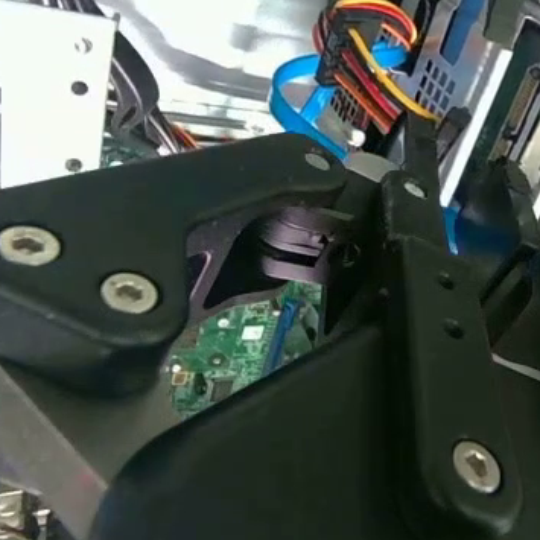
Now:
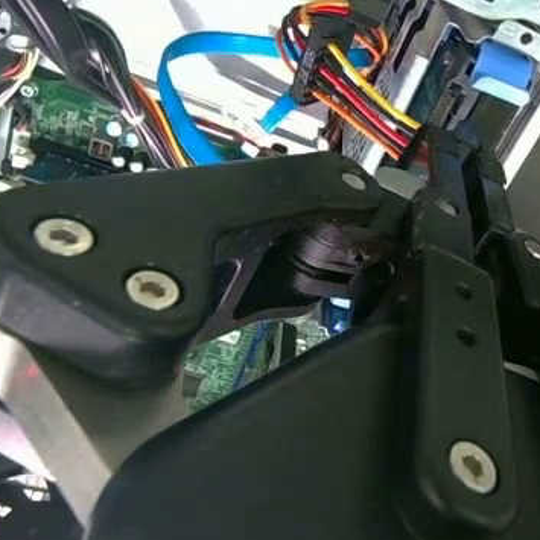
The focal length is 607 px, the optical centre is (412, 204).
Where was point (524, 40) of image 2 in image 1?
out of view
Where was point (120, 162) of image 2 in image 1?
hidden
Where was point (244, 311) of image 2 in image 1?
on the gripper
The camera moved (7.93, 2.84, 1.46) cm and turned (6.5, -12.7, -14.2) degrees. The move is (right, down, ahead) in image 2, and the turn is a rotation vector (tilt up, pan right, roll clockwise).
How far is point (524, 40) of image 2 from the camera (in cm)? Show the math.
Same point in image 1: out of view, so can't triangulate
Depth ≈ 16.2 cm
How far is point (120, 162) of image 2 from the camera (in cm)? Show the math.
Same point in image 1: hidden, so can't triangulate
Depth ≈ 31.1 cm
